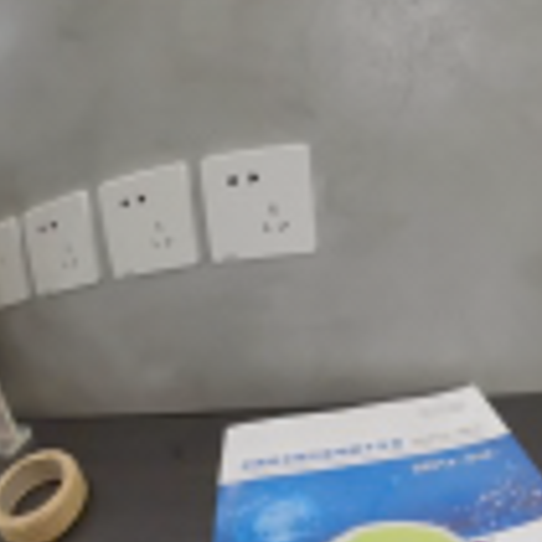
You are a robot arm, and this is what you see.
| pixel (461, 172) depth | 32.4 cm |
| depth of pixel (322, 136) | 34.0 cm |
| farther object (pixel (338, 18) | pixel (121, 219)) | pixel (121, 219) |
